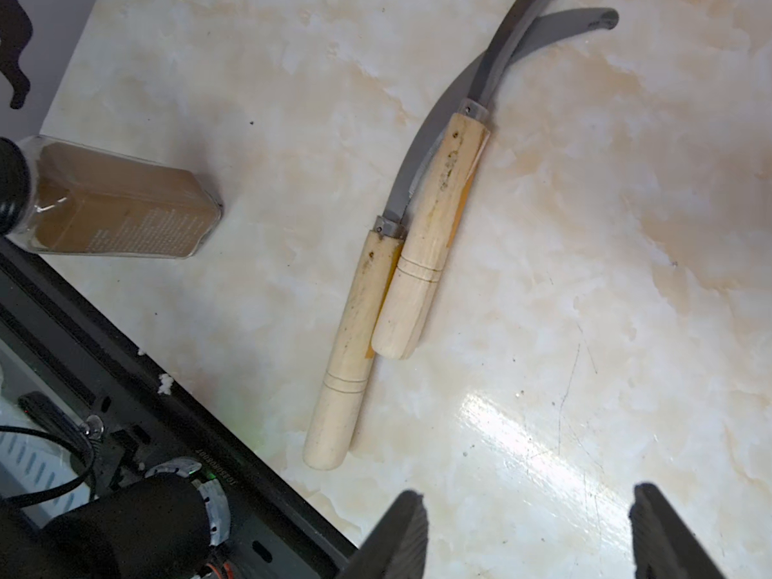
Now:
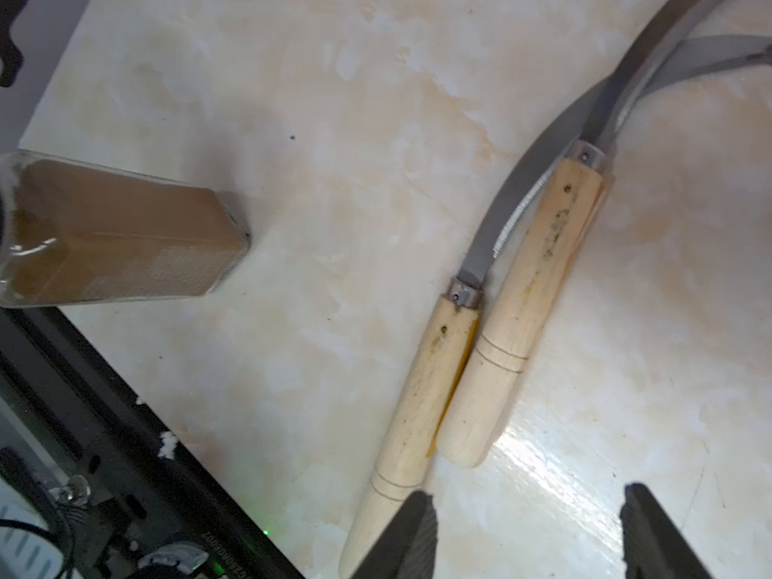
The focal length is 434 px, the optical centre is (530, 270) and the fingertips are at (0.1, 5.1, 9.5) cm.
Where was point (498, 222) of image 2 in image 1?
[411, 170]
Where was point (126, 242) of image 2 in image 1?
[120, 202]
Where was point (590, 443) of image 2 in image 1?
[494, 338]
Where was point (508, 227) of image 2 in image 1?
[419, 173]
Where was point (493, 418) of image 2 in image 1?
[412, 318]
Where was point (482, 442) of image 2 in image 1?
[405, 337]
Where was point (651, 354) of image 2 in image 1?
[535, 261]
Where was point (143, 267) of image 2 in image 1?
[135, 224]
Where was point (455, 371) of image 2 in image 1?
[383, 287]
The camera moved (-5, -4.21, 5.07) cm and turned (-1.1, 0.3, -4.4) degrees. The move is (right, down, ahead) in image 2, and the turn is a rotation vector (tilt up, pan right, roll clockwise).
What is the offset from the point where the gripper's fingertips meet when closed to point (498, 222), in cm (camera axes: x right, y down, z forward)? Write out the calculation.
In image 1: (411, 170)
Lens distortion: small
Without the rotation = (411, 170) rotated by (1.1, -0.3, 4.4) degrees = (416, 152)
Parallax in x = 416 - 498 = -82 px
Pixels from centre = 416 - 530 = -114 px
Depth = (focal length * move right - pixels from centre * move ahead) / parallax = (434 * (-5) - (-114) * 5.07) / (-82) = (-2170 - (-577.98)) / (-82) = -1592.02 / (-82) = 19.4 cm
Right of the camera = (x - centre x) * depth / focal length = (498 - 530) * 19.4 / 434 = -1.4 cm
Down from the camera = (y - centre y) * depth / focal length = (222 - 270) * 19.4 / 434 = -2.1 cm
From the fingertips = (right, down, depth) - fingertips = (-1.4, -2.1, 19.4) - (0.1, 5.1, 9.5) = (-1.5, -7.2, 9.9) cm
Between the fingers? no
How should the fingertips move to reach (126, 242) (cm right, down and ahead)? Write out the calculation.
In image 1: (120, 202)
Lens distortion: small
Without the rotation = (120, 202) rotated by (1.1, -0.3, 4.4) degrees = (121, 161)
Parallax in y = 161 - 242 = -81 px
Pixels from centre = 161 - 270 = -109 px
Depth = (focal length * move down - pixels from centre * move ahead) / parallax = (434 * (-4.21) - (-109) * 5.07) / (-81) = (-1827.14 - (-552.63)) / (-81) = -1274.51 / (-81) = 15.7 cm
Right of the camera = (x - centre x) * depth / focal length = (126 - 530) * 15.7 / 434 = -14.6 cm
Down from the camera = (y - centre y) * depth / focal length = (242 - 270) * 15.7 / 434 = -1.0 cm
From the fingertips = (right, down, depth) - fingertips = (-14.6, -1.0, 15.7) - (0.1, 5.1, 9.5) = (-14.7, -6.1, 6.2) cm
Between the fingers? no
